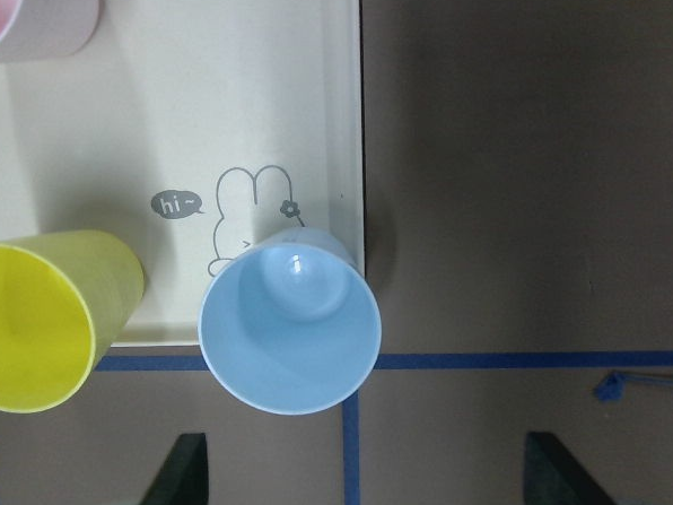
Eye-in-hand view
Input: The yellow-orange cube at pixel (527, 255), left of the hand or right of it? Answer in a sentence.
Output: I can't see the yellow-orange cube here.
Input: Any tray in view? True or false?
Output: True
